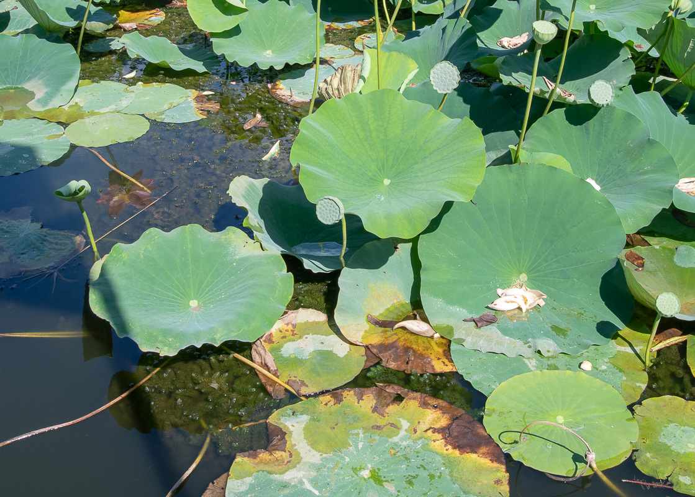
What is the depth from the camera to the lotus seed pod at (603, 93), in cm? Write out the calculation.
Edge pixels: (601, 79), (601, 107)
Physical span parallel to the image plane ≈ 13.0 cm
Span in the image = 107 − 79 = 28 px
Focal length ≈ 490 px
Depth = focal length × physical span / span in the image = 490 × 13.0 / 28 = 227.5 cm
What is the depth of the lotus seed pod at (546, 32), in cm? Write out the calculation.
Edge pixels: (532, 31), (557, 31)
Physical span parallel to the image plane ≈ 10.2 cm
Span in the image = 557 − 532 = 25 px
Depth = focal length × physical span / span in the image = 490 × 10.2 / 25 = 199.9 cm
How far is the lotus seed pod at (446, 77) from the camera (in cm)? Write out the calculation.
Edge pixels: (444, 60), (444, 93)
Physical span parallel to the image plane ≈ 15.3 cm
Span in the image = 93 − 60 = 33 px
Depth = focal length × physical span / span in the image = 490 × 15.3 / 33 = 227.2 cm
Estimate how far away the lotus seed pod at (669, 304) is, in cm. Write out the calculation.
Edge pixels: (655, 304), (680, 304)
Physical span parallel to the image plane ≈ 9.4 cm
Span in the image = 680 − 655 = 25 px
Depth = focal length × physical span / span in the image = 490 × 9.4 / 25 = 184.2 cm
